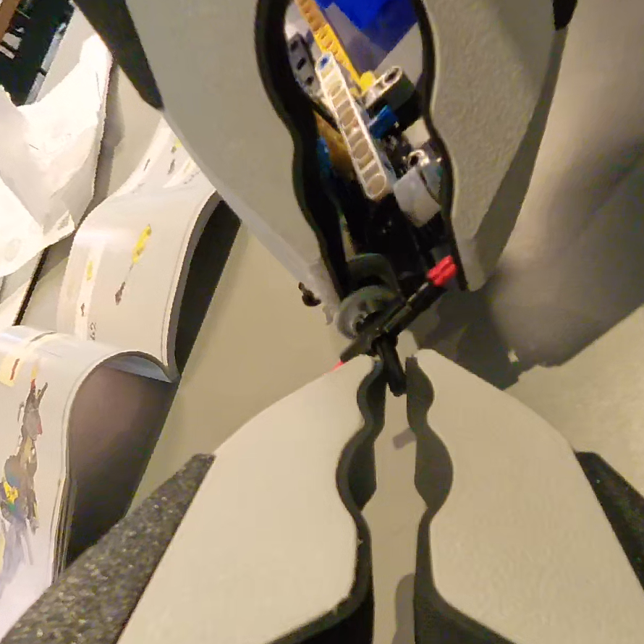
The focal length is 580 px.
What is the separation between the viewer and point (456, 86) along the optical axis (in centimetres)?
11.1

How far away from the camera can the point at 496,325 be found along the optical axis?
16.4cm

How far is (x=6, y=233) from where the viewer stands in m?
0.473

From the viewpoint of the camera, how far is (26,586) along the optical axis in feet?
0.845

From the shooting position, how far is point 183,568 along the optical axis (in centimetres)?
7.4

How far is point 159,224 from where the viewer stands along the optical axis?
29.6 centimetres

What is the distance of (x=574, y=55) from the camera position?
187mm

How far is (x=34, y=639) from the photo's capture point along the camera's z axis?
67mm
